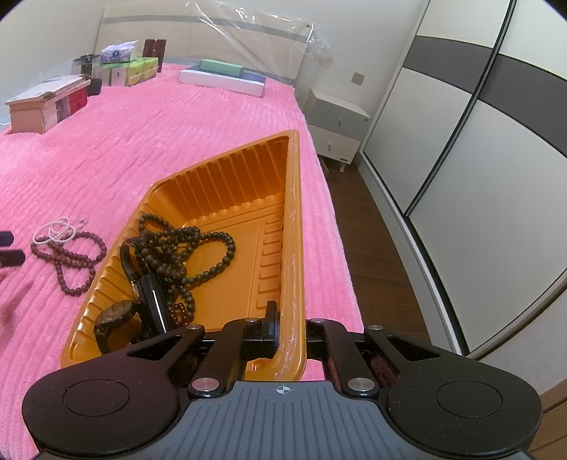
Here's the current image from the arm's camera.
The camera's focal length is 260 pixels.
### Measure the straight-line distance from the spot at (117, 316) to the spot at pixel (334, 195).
Roughly 61.2 inches

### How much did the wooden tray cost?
Can't tell from the photo.

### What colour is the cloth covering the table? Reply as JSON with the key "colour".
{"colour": "pink"}

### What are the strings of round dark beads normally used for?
They are normally worn as jewellery or used for counting prayers.

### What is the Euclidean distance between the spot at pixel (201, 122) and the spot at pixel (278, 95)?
Roughly 23.9 inches

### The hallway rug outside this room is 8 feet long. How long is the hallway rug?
The hallway rug is 8 feet long.

